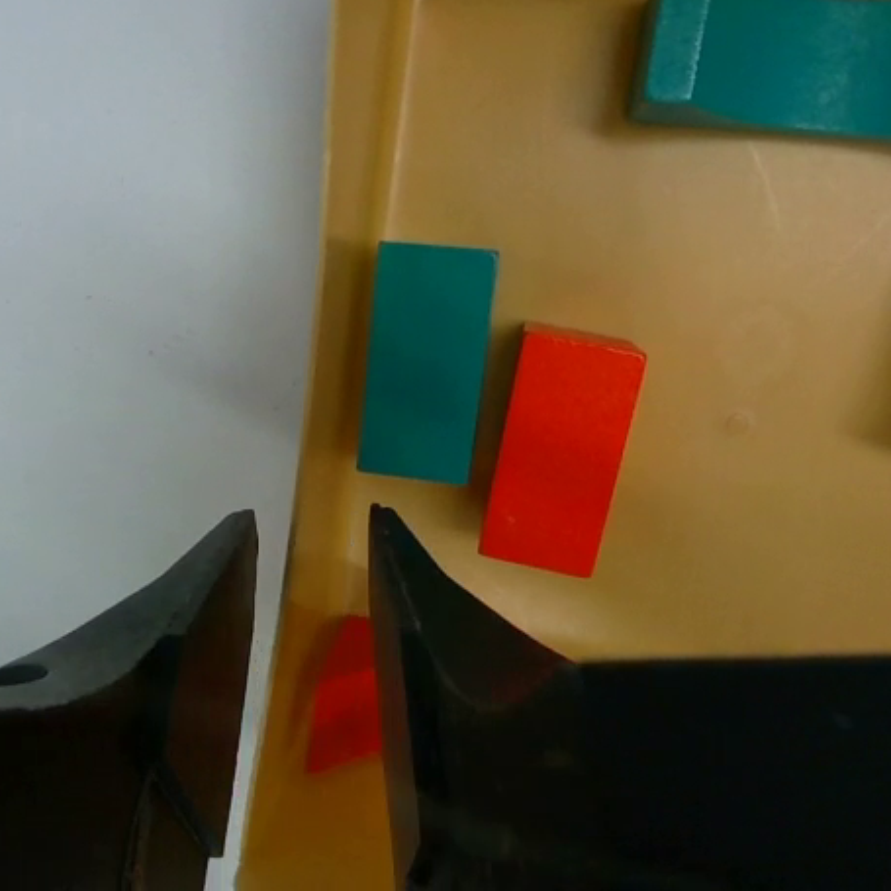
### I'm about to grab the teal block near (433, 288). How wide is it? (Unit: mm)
24

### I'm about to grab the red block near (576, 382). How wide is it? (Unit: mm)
25

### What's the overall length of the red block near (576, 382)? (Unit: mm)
53

